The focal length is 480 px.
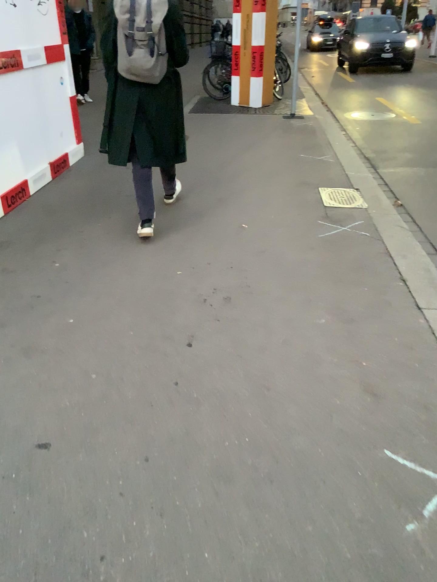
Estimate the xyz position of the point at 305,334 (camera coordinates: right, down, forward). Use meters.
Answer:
(0.43, 0.25, 2.40)

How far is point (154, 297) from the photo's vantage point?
8.89ft

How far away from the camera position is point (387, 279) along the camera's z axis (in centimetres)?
295

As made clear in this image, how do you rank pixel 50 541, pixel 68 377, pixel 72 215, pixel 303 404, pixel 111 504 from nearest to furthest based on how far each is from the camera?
pixel 50 541 → pixel 111 504 → pixel 303 404 → pixel 68 377 → pixel 72 215

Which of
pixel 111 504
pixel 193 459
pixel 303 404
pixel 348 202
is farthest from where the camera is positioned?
pixel 348 202

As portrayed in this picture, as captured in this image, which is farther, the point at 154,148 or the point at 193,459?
the point at 154,148

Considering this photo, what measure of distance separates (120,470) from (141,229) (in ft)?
6.46

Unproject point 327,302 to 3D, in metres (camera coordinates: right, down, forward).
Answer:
(0.61, 0.10, 2.69)

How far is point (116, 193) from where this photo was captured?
4.38 metres

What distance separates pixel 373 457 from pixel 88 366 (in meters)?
1.23

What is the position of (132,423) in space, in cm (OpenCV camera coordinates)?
(-33, 53, 185)

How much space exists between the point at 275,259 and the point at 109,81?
1601 mm

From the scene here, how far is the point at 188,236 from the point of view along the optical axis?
3.50m

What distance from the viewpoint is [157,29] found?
2.92 m

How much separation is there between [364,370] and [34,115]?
3.63m

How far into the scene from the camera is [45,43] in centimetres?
450

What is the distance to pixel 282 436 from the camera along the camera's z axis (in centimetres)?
179

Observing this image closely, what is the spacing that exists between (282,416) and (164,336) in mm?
754

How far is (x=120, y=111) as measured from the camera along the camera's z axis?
317cm

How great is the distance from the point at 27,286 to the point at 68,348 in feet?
2.48

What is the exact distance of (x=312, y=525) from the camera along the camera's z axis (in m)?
1.48

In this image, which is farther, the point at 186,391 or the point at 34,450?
the point at 186,391

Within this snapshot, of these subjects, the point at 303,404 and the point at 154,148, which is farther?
the point at 154,148
